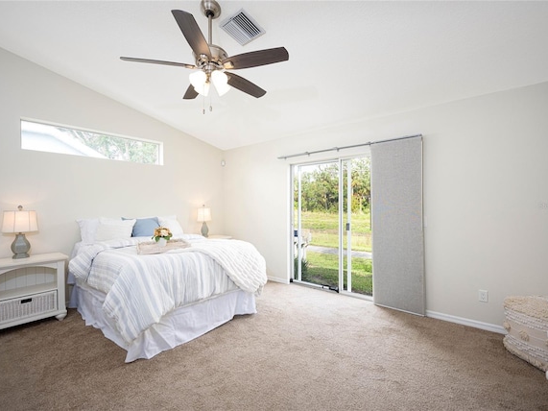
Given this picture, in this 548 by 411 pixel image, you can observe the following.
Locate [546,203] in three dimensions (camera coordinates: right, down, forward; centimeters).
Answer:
(251, -2, 254)

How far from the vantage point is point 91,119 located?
360 cm

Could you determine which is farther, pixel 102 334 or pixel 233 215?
pixel 233 215

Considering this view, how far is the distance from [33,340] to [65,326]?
292 millimetres

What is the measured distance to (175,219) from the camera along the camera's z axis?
4.19m

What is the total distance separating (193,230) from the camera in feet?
15.8

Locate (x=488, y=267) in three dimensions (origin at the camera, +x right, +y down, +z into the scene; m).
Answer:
(2.19, 0.63, 2.80)

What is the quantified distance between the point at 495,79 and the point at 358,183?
5.73 feet

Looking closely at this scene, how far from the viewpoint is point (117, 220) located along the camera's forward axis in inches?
141

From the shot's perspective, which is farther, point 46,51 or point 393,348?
point 46,51

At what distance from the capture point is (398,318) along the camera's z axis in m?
3.06

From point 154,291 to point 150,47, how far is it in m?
2.36

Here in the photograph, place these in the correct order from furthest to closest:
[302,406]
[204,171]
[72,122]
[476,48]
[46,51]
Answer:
[204,171] > [72,122] > [46,51] > [476,48] > [302,406]

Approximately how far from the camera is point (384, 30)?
7.13 ft

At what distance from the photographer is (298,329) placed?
2.75 m

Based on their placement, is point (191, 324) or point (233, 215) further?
point (233, 215)

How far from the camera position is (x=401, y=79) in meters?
2.75

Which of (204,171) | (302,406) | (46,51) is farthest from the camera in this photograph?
(204,171)

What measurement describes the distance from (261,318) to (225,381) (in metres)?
1.12

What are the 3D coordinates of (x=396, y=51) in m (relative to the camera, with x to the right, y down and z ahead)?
(1.08, -1.36, 2.39)

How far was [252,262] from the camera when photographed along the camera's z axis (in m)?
3.08

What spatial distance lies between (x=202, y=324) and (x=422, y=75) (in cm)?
328

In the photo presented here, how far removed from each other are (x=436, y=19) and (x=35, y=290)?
4471 millimetres
